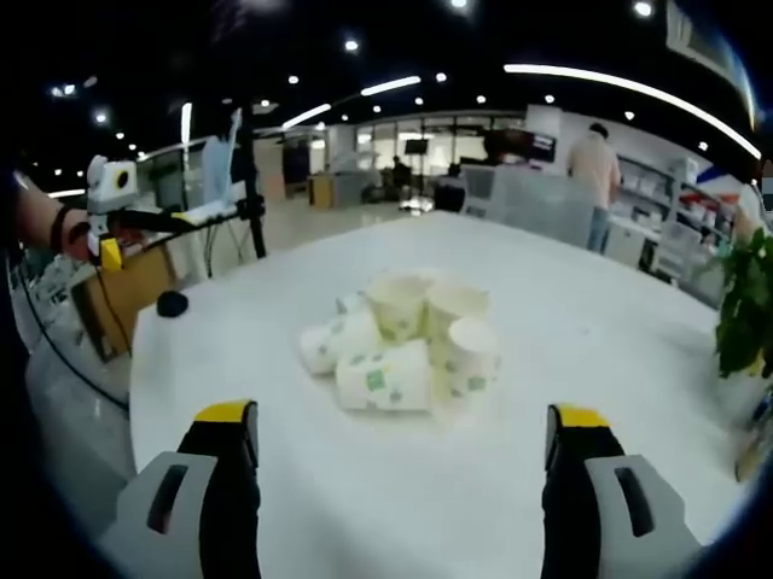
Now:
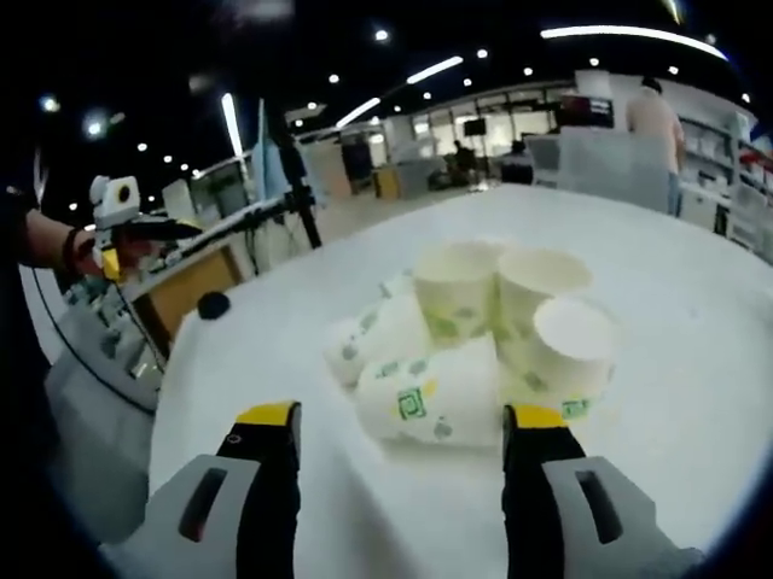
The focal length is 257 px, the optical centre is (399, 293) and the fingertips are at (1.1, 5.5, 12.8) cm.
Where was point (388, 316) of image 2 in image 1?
[352, 325]
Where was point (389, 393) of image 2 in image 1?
[360, 374]
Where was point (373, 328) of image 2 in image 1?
[341, 333]
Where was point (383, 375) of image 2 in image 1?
[355, 363]
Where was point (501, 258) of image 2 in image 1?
[429, 290]
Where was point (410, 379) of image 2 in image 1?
[374, 364]
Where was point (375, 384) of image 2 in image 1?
[349, 369]
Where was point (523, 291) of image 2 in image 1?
[442, 312]
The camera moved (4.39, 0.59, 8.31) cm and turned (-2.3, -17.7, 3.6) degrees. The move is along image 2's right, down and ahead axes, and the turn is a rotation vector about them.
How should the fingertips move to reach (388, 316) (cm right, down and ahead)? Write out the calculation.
In image 1: (352, 325)
Lens distortion: small
Without the rotation = (352, 325) rotated by (2.3, 17.7, -3.6) degrees = (434, 315)
Shift in x = 434 - 388 = 46 px
Pixels from centre = 434 - 399 = 35 px
Depth = (focal length · move right - pixels from centre · move ahead) / shift = (257 · 4.39 - 35 · 8.31) / 46 = (1128.23 - 290.85) / 46 = 837.38 / 46 = 18.2 cm
Right of the camera = (x - centre x) · depth / focal length = (388 - 399) · 18.2 / 257 = -0.8 cm
Down from the camera = (y - centre y) · depth / focal length = (316 - 293) · 18.2 / 257 = 1.6 cm
Offset = (right, down, depth) - fingertips = (-0.8, 1.6, 18.2) - (1.1, 5.5, 12.8) = (-1.9, -3.9, 5.4) cm
Would the fingertips close on that exact spot? no
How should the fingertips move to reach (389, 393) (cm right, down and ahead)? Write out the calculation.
In image 1: (360, 374)
Lens distortion: small
Without the rotation = (360, 374) rotated by (2.3, 17.7, -3.6) degrees = (445, 363)
Shift in x = 445 - 389 = 56 px
Pixels from centre = 445 - 399 = 46 px
Depth = (focal length · move right - pixels from centre · move ahead) / shift = (257 · 4.39 - 46 · 8.31) / 56 = (1128.23 - 382.26) / 56 = 745.97 / 56 = 13.3 cm
Right of the camera ≈ -0.5 cm
Down from the camera ≈ 5.5 cm
Offset = (right, down, depth) - fingertips = (-0.5, 5.5, 13.3) - (1.1, 5.5, 12.8) = (-1.6, 0.0, 0.5) cm
Would the fingertips close on that exact spot? maybe
